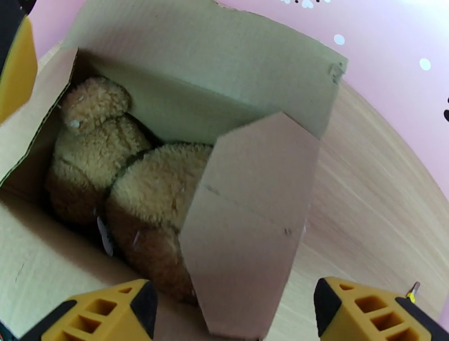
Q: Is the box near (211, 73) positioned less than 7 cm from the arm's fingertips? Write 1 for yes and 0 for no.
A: 0
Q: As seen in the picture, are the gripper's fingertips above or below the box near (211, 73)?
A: below
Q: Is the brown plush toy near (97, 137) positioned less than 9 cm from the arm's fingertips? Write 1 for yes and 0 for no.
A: 0
